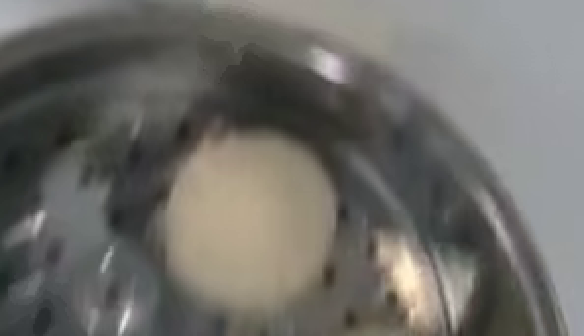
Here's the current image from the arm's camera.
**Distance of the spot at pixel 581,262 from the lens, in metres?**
Maybe 0.521 metres.

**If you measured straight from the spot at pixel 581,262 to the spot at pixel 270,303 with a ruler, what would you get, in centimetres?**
Looks like 32.5 centimetres.

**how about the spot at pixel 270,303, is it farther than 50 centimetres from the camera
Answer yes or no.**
no

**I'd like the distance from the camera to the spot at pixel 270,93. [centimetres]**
28.6 centimetres from the camera.

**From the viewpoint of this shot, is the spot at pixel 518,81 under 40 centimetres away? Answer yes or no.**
no

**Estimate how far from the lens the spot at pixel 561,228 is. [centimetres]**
Close to 52.1 centimetres.

